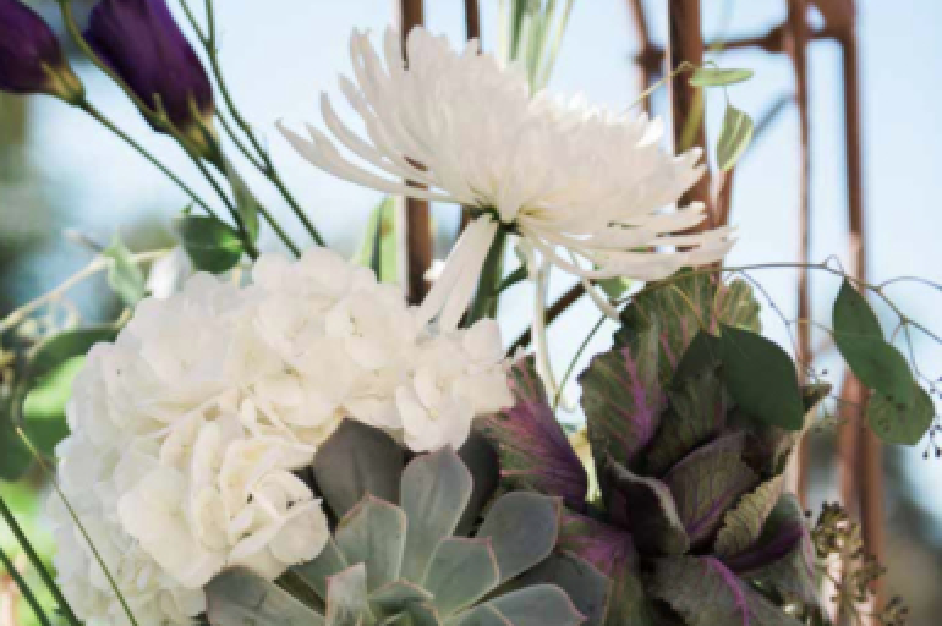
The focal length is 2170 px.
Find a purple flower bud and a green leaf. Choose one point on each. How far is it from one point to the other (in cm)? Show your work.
Purple flower bud: at (155, 62), depth: about 72.3 cm
Green leaf: at (882, 370), depth: about 67.7 cm
Gap across the image: about 25.5 cm
Depth gap = 72.3 - 67.7 = 4.6 cm
Distance = sqrt(gap across the image^2 + depth gap^2) = sqrt(25.5^2 + 4.6^2) = 25.9 cm
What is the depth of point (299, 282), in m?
0.64
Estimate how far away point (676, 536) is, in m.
0.64
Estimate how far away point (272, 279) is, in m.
0.64
